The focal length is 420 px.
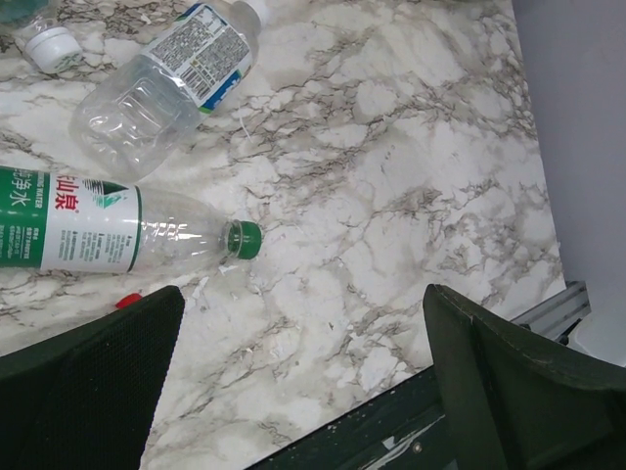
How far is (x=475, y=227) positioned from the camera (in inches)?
23.67

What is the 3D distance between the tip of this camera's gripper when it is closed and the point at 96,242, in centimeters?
17.9

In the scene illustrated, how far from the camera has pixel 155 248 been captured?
29.6 cm

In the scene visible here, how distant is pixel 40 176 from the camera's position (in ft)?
0.859

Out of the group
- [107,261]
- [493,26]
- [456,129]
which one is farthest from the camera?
[493,26]

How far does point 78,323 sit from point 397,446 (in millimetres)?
356

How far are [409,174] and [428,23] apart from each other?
230 millimetres

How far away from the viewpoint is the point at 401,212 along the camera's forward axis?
20.36 inches

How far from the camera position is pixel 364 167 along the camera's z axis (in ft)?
1.603

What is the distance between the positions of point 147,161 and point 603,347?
47.9cm

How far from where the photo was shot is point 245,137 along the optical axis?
0.405m

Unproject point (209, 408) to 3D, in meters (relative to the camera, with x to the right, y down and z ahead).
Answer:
(-0.087, 0.147, 0.359)

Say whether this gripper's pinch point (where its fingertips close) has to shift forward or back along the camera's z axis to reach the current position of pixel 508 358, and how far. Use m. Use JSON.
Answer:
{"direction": "back", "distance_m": 0.064}

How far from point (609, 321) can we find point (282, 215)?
35.8 centimetres

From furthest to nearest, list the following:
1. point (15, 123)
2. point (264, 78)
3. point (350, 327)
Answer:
point (350, 327), point (264, 78), point (15, 123)

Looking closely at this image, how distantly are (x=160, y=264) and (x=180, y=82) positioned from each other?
0.435ft

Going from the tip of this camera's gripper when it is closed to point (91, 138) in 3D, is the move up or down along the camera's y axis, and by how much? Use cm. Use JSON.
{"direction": "up", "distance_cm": 8.6}

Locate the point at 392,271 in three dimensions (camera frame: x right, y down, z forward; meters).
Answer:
(0.094, 0.043, 0.498)

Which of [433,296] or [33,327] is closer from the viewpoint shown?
[433,296]

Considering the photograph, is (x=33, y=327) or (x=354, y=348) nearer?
(x=33, y=327)

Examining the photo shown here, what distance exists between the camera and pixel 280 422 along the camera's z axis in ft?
1.293

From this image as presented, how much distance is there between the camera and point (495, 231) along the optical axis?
628mm

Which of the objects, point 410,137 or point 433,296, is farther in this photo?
point 410,137

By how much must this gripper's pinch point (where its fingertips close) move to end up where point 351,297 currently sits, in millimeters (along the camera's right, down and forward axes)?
(46, 47, 310)

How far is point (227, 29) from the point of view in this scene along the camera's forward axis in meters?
0.331

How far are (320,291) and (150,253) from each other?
191mm

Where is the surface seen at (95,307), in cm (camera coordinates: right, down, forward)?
(-16.2, 5.4, 31.8)
